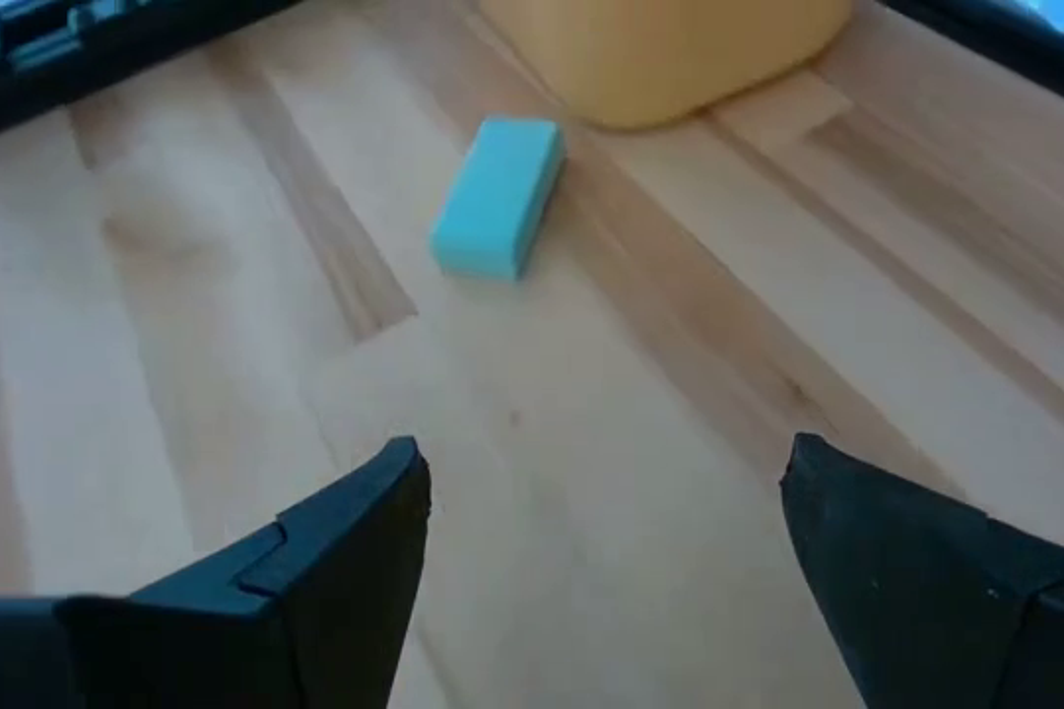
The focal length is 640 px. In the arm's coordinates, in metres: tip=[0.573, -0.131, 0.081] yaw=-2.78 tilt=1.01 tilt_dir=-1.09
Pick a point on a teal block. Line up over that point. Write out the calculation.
Teal block: pixel (499, 168)
Going straight down, the gripper lands at: (631, 583)
Offset right in the picture ≈ -0.032 m
Offset up in the picture ≈ 0.132 m
Picture right, in the arm's axes = (cos(yaw), sin(yaw)) = (cos(-2.78), sin(-2.78)) = (-0.935, -0.354)
Picture up, in the arm's axes = (-sin(yaw), cos(yaw)) = (0.354, -0.935)
Move = offset right * picture right + offset up * picture up = -0.032 * (-0.935, -0.354) + 0.132 * (0.354, -0.935) = (0.077, -0.112) m
Goal = tip + move = (0.573, -0.131) + (0.077, -0.112) = (0.650, -0.243) m
Distance to move = sqrt(0.077^2 + (-0.112)^2) = 0.136 m
Lined up before the move (within 0.02 m)? 0.136 >= 0.02, so no
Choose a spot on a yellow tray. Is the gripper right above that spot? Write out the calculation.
Yellow tray: pixel (668, 48)
Going straight down, the gripper lands at: (631, 583)
Offset right in the picture ≈ 0.028 m
Offset up in the picture ≈ 0.157 m
Picture right, in the arm's axes = (cos(yaw), sin(yaw)) = (cos(-2.78), sin(-2.78)) = (-0.935, -0.354)
Picture up, in the arm's axes = (-sin(yaw), cos(yaw)) = (0.354, -0.935)
Move = offset right * picture right + offset up * picture up = 0.028 * (-0.935, -0.354) + 0.157 * (0.354, -0.935) = (0.029, -0.157) m
Goal = tip + move = (0.573, -0.131) + (0.029, -0.157) = (0.602, -0.288) m
Distance to move = sqrt(0.029^2 + (-0.157)^2) = 0.160 m
Lined up (within 0.02 m)? 0.160 >= 0.02, so no
